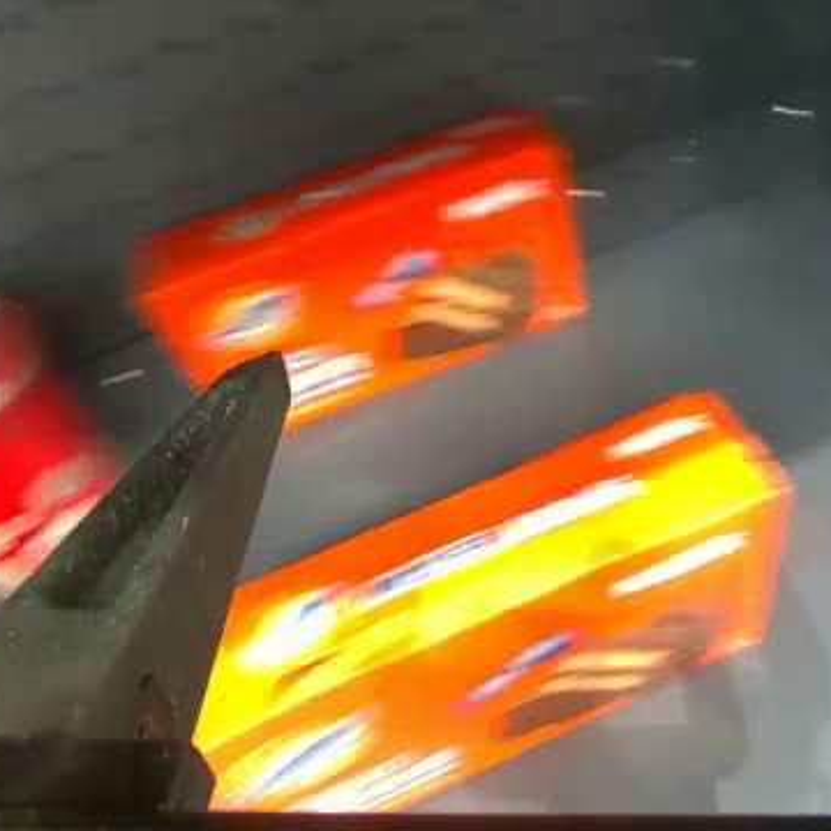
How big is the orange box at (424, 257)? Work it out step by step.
Actual span ≈ 18.2 cm
Edges: (170, 350), (569, 205)
Span in pixels = √((569 - 170)² + (350 - 205)²) = 425 px
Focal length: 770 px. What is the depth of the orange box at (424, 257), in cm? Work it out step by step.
Depth = focal length × actual span / span in pixels = 770 × 18.2 / 425 = 33.0 cm
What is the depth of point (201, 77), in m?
0.287
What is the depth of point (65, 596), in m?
0.074
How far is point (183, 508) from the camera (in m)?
0.084
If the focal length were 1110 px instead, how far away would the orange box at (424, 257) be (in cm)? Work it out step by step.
Depth = focal length × actual span / span in pixels = 1110 × 18.2 / 425 = 47.5 cm
